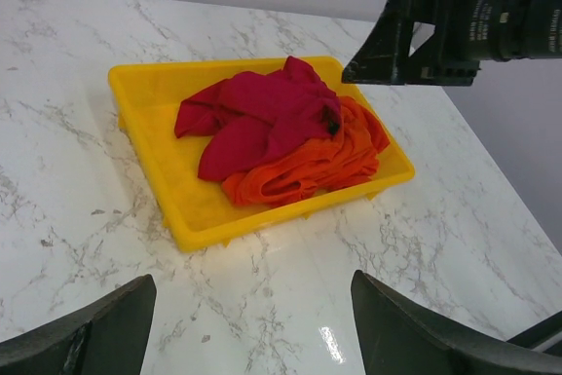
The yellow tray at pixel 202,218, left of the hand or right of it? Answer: To center on the yellow tray at pixel 202,218, the arm must translate left.
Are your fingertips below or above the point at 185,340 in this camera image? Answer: The fingertips appear above the point at 185,340 in the camera image.
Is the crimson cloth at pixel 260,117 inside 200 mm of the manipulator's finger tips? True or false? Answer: False
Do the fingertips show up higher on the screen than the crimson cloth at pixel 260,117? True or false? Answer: False.
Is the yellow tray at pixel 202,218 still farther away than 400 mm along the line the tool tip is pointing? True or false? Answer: False
